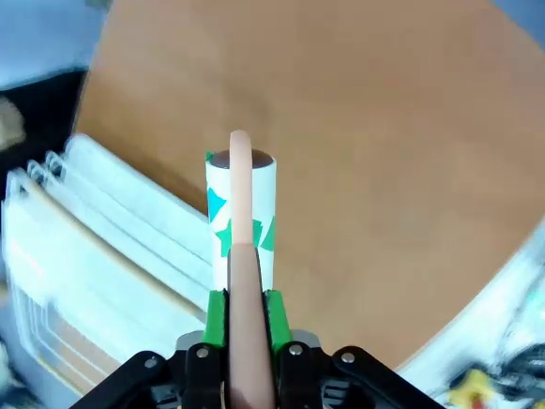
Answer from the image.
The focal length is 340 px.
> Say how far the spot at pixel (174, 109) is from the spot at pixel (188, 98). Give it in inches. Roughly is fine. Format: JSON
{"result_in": 1}
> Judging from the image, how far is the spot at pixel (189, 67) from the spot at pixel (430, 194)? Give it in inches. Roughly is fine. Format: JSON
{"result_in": 12}
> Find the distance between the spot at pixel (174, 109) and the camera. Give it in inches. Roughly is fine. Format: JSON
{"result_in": 15}
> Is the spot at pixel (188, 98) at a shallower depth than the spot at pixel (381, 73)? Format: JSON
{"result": false}
